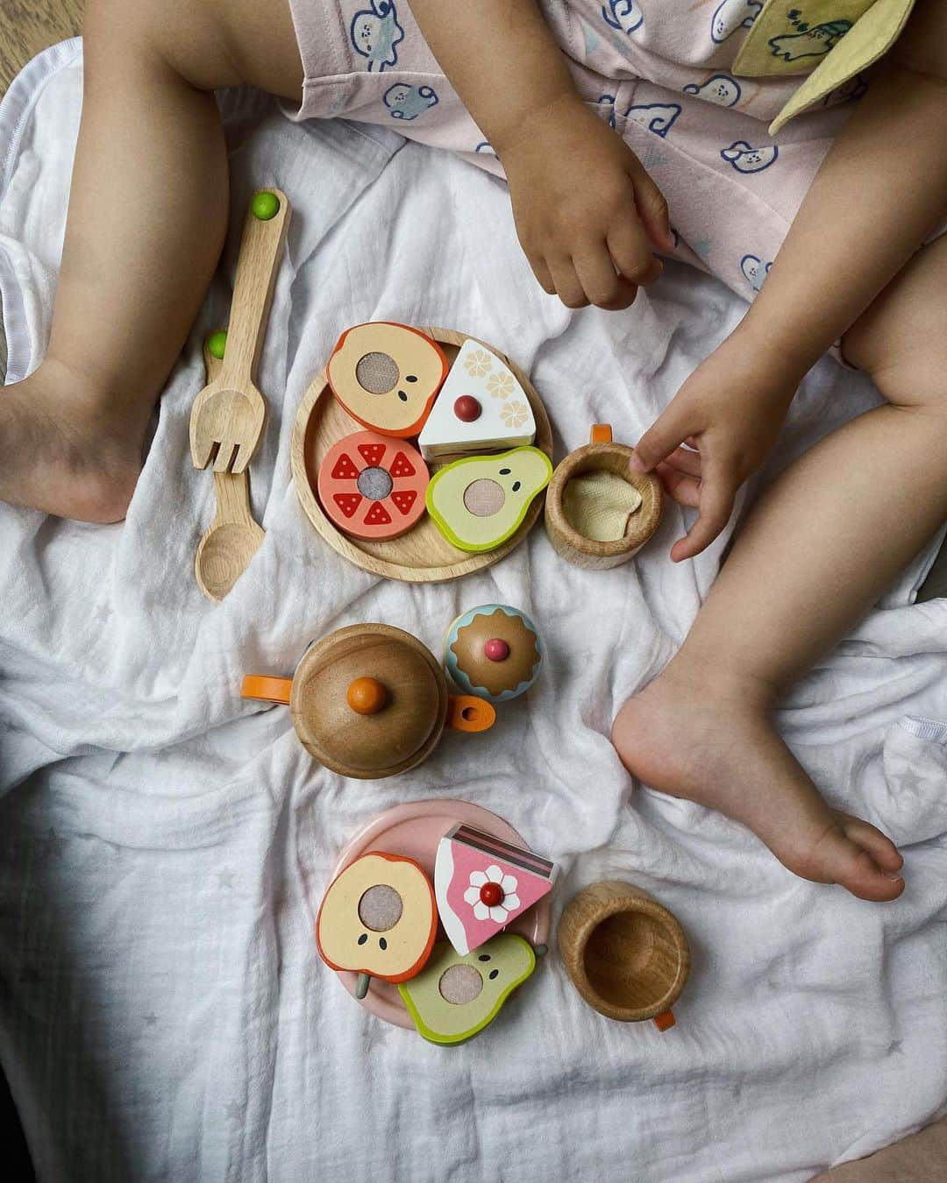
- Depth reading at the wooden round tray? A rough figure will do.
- 59cm
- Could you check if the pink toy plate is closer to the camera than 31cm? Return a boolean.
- false
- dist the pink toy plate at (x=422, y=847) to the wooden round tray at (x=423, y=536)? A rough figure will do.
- 13cm
